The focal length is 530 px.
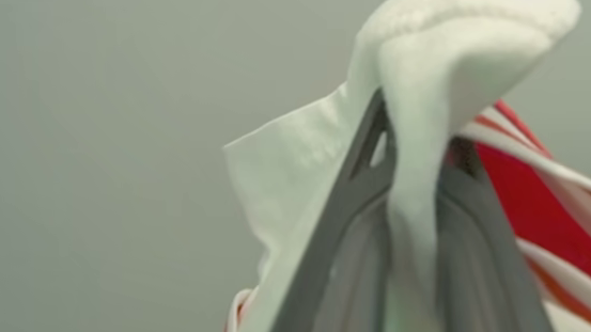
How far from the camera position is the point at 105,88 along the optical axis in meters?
0.569

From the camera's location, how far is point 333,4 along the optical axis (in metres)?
0.644

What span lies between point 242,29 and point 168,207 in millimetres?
221

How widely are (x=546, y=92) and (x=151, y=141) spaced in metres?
0.681

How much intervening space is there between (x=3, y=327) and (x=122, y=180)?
18.5 centimetres

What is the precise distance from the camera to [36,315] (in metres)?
0.633

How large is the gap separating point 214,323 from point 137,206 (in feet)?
0.672

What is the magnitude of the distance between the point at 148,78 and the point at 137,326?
0.985 ft

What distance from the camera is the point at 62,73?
545 mm

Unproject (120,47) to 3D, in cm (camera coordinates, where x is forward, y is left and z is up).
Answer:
(55.8, 17.5, 12.2)

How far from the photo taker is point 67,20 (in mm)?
527

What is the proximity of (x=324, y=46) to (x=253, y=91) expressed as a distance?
0.351ft

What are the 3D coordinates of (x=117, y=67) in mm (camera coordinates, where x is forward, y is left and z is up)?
(565, 179, 102)

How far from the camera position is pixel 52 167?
0.578 meters

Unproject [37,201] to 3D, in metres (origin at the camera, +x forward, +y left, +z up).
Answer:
(0.586, 0.252, -0.031)

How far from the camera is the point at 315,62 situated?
2.179 ft

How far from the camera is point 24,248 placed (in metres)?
0.600

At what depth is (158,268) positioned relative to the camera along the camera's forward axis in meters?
0.676
